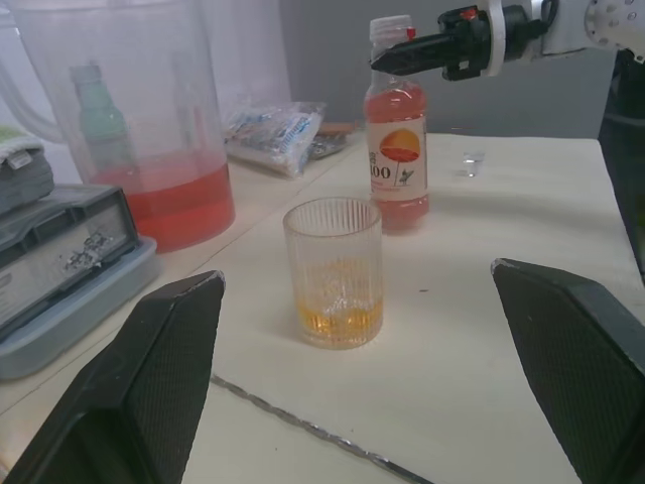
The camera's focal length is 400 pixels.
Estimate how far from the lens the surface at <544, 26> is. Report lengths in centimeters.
~35.2 centimeters.

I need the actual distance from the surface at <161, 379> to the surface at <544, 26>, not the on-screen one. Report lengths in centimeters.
~42.5 centimeters.

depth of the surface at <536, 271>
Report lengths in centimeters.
~8.3 centimeters.

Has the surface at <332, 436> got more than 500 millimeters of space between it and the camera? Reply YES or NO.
NO.

